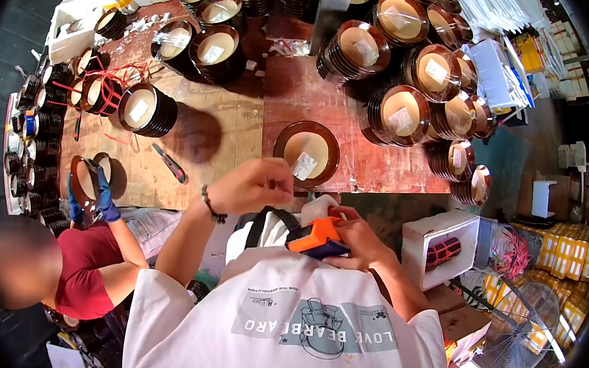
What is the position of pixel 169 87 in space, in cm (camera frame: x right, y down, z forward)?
(-52.9, -40.9, 73.9)

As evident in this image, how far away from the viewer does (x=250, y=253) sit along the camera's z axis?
0.419m

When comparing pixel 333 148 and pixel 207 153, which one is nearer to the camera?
pixel 333 148

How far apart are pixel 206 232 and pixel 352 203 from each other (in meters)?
1.454

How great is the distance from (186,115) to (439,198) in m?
2.081

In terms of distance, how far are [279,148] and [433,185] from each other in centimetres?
70.5

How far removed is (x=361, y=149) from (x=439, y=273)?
4.436 feet

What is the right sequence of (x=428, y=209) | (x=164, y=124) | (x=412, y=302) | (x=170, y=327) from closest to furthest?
(x=170, y=327)
(x=412, y=302)
(x=164, y=124)
(x=428, y=209)

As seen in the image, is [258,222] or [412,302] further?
[258,222]

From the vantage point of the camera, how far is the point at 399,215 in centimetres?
156.1

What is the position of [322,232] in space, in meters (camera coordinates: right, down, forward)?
(0.044, 0.077, 0.335)

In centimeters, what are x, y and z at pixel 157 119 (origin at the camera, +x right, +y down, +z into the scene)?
(-43.8, -20.6, 56.8)

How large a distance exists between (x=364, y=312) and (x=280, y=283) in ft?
0.456

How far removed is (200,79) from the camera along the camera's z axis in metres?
0.733

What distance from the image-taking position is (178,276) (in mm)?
332

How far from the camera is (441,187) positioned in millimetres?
801

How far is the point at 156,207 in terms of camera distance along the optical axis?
0.739 meters

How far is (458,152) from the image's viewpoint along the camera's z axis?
0.643 m

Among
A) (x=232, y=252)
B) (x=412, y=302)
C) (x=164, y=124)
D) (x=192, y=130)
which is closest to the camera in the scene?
(x=412, y=302)

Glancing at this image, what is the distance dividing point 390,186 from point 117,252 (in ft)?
3.260

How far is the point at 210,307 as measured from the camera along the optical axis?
280 mm

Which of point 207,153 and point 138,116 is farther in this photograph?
point 207,153

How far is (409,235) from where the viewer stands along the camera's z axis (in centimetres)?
126.9
